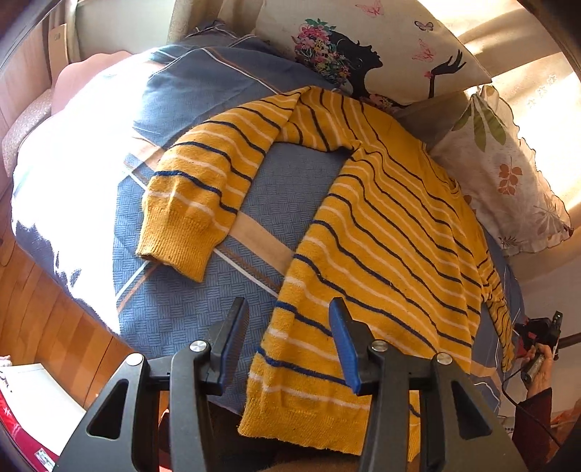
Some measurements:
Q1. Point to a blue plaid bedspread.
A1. <189, 301>

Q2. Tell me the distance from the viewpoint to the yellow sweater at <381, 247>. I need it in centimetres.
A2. 23.3

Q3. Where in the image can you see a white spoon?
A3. No white spoon in this image.

